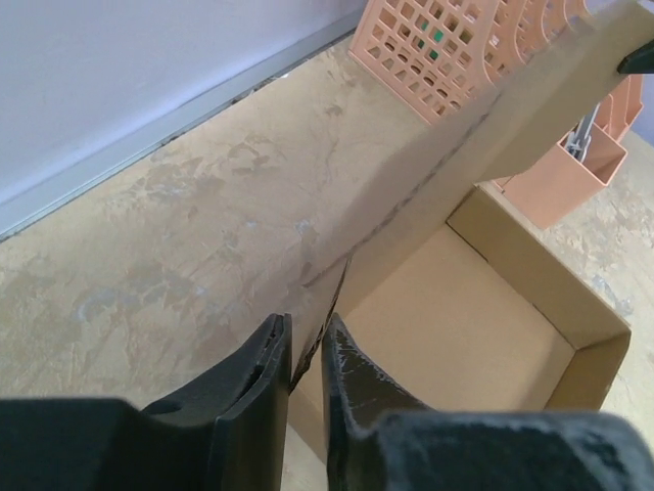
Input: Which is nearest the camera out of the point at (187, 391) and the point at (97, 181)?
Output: point at (187, 391)
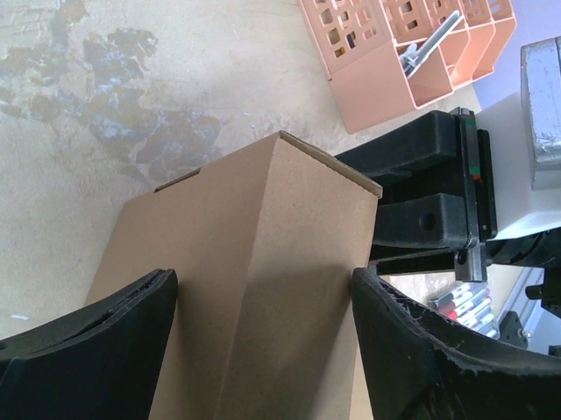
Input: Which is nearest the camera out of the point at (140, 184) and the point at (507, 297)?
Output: point at (140, 184)
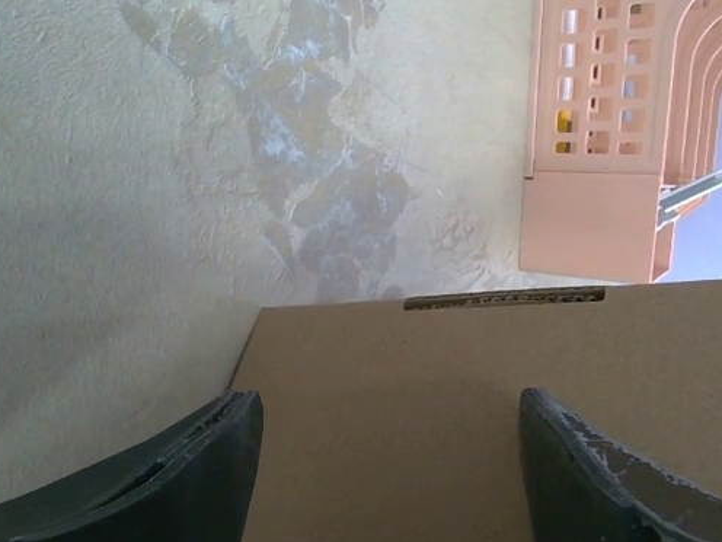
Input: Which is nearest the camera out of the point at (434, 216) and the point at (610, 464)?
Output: point at (610, 464)
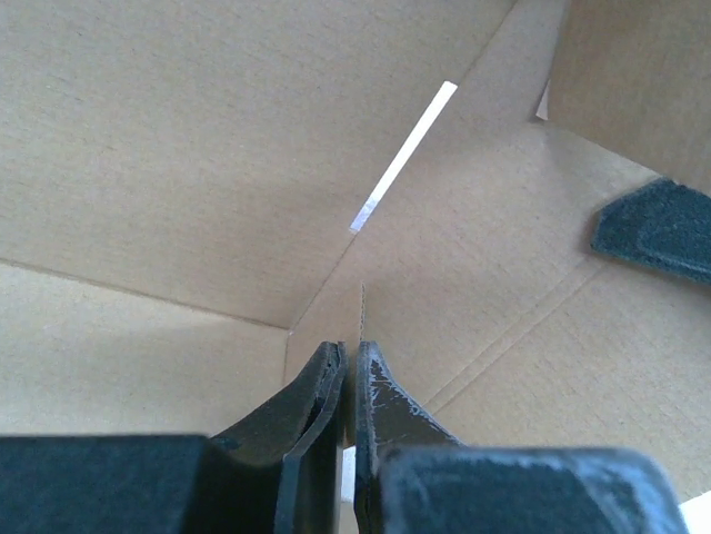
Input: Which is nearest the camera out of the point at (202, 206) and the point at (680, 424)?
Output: point at (680, 424)
